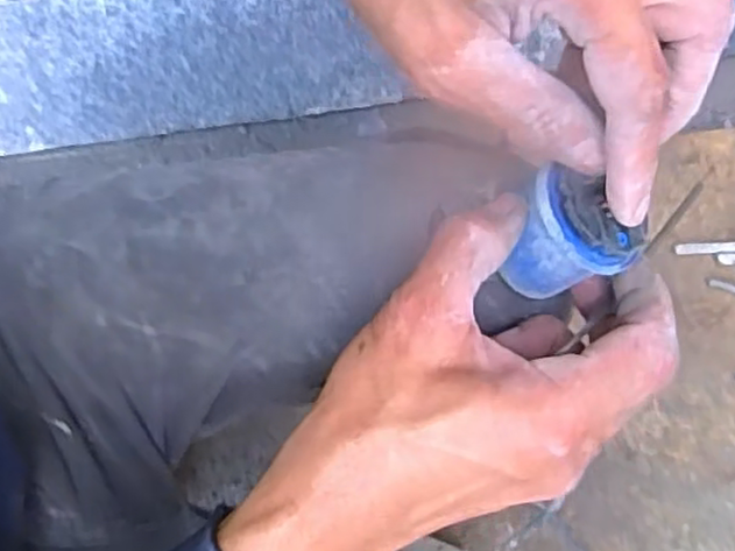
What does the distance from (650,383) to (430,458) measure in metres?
0.076

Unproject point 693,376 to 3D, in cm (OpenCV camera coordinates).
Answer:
(31.2, 9.7, 75.3)

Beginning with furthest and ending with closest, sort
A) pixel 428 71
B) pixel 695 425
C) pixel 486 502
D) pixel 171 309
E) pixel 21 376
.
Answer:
pixel 695 425, pixel 21 376, pixel 171 309, pixel 486 502, pixel 428 71

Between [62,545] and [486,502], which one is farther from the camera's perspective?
[62,545]

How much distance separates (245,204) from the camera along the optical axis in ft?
1.185

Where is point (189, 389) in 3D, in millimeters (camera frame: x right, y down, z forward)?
(-89, 57, 404)

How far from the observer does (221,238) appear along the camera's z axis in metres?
0.359

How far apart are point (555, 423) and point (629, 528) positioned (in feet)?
1.708

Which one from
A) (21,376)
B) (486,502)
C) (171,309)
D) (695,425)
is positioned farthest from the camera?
(695,425)

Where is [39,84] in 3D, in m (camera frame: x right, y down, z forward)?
(-0.336, -0.196, 0.837)

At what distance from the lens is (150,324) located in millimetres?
374

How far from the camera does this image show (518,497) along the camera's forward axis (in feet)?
0.893

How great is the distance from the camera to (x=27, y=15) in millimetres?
808

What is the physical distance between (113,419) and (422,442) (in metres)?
0.215

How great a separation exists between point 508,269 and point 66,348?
0.214 m

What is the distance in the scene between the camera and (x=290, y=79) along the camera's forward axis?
0.840 m

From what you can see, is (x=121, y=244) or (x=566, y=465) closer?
(x=566, y=465)

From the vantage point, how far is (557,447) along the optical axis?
0.256 meters

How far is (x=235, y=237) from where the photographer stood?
0.355 m

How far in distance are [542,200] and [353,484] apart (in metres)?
0.120

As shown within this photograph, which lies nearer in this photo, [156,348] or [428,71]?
[428,71]

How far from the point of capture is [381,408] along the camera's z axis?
10.35 inches

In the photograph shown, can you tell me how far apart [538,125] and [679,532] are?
57.2 cm
